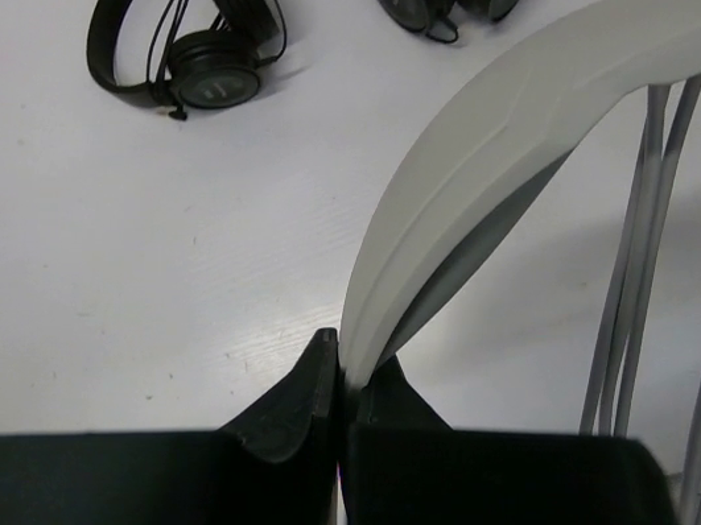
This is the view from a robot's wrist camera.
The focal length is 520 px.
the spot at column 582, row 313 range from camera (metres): 0.355
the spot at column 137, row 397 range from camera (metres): 0.423
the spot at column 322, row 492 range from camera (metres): 0.079
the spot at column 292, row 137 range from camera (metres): 0.421
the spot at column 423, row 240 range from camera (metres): 0.098
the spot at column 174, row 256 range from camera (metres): 0.431
